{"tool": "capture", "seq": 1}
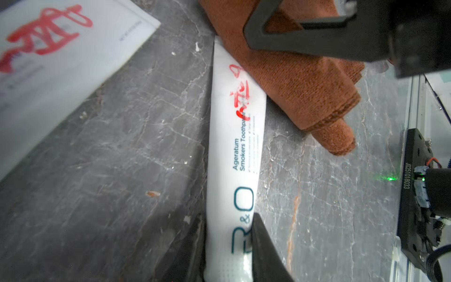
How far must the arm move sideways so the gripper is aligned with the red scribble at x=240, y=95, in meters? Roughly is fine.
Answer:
0.01 metres right.
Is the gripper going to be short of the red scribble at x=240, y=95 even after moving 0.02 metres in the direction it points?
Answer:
Yes.
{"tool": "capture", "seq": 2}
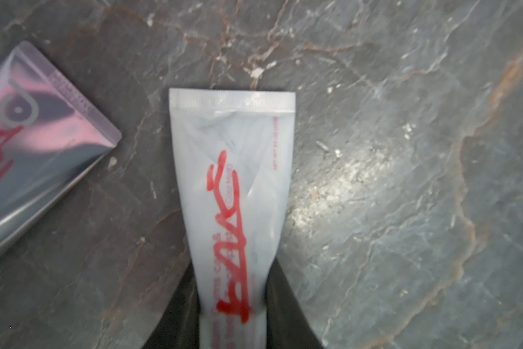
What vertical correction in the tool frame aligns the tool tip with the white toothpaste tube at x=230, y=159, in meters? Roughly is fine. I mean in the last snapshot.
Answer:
0.05 metres up.
